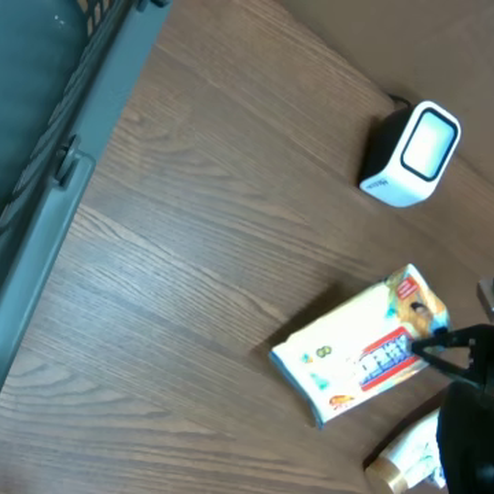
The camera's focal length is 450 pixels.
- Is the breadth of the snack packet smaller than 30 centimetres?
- yes
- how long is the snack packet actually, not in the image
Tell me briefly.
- From one end to the other, the snack packet is roughly 19.4 centimetres.
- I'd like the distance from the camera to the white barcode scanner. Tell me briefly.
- Seen from the camera, the white barcode scanner lies at a depth of 57.5 centimetres.
